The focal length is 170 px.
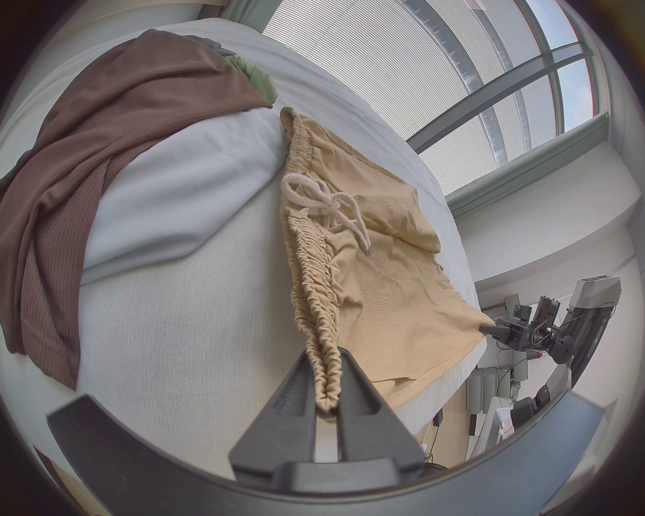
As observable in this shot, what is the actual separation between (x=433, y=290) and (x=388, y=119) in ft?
4.422

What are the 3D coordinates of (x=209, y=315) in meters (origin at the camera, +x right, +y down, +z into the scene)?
(-0.083, 0.042, 0.111)

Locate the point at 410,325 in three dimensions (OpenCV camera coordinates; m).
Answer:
(0.131, 0.099, 0.235)

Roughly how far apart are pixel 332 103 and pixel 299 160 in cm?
41.4

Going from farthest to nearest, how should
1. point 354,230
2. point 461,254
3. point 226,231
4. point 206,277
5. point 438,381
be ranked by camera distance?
point 461,254 > point 438,381 > point 354,230 > point 226,231 > point 206,277

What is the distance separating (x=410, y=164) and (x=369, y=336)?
2.748ft

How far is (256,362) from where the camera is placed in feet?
0.390

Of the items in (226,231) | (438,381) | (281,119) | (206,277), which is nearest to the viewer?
(206,277)

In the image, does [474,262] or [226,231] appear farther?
[474,262]

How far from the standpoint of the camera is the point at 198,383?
0.088 m

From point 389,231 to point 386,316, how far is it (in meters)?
0.124

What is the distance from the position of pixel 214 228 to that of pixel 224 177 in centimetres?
4.8

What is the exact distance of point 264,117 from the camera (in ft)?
0.564

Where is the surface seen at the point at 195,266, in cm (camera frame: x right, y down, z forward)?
(-9.8, 0.6, 11.6)

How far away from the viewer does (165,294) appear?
0.096 metres

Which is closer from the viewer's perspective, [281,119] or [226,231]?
[226,231]

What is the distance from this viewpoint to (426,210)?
0.563 m

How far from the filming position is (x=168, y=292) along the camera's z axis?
97 millimetres

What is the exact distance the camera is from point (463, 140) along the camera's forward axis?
100.4cm

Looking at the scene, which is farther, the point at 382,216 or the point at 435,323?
the point at 435,323

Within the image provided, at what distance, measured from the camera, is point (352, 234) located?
16.7cm

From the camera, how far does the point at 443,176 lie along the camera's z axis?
1.352 meters

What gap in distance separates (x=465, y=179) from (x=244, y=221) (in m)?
2.029
